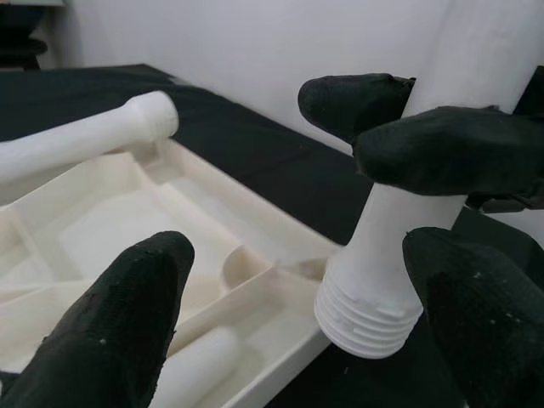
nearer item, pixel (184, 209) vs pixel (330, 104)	pixel (330, 104)
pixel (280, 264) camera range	242 mm
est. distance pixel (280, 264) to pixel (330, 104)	130 mm
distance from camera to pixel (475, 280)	69 mm
